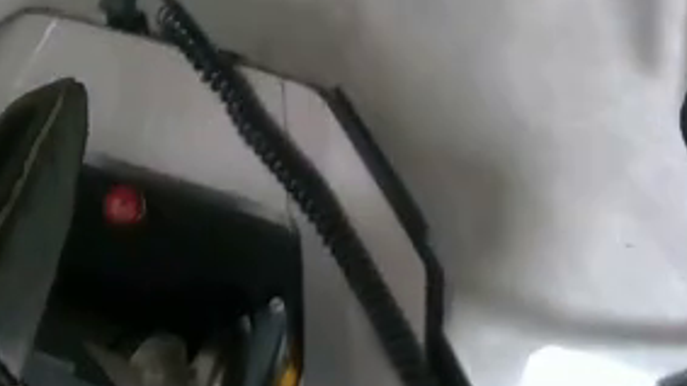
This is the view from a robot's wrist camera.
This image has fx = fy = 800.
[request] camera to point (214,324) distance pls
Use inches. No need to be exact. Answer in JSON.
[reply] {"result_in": 22}
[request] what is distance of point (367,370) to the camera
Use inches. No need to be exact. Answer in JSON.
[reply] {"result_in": 21}
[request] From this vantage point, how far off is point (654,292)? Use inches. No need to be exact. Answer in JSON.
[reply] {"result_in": 30}
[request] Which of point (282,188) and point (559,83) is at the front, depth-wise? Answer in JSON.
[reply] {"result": "point (282,188)"}
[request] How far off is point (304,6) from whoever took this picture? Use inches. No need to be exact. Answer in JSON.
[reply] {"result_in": 31}
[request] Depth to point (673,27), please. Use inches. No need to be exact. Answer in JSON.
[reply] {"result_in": 29}
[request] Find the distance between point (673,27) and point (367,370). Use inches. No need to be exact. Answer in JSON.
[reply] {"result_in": 17}
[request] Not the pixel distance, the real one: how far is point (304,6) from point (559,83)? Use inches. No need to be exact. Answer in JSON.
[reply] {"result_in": 10}
